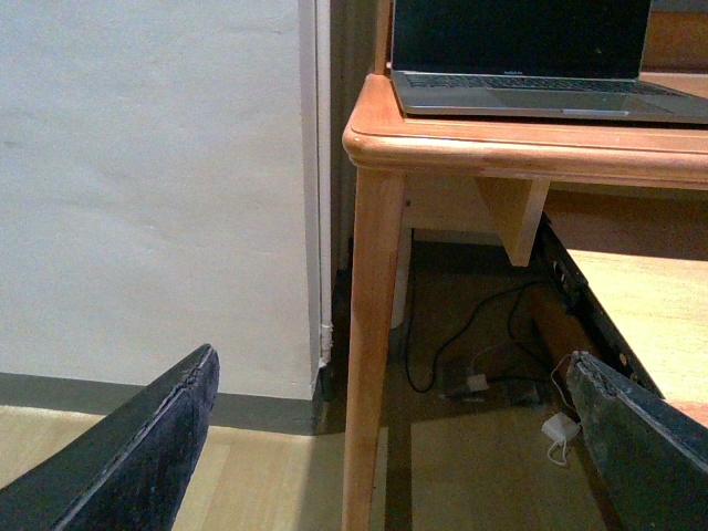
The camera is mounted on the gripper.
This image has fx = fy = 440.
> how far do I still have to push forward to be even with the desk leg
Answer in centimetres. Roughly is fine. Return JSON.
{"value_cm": 26}
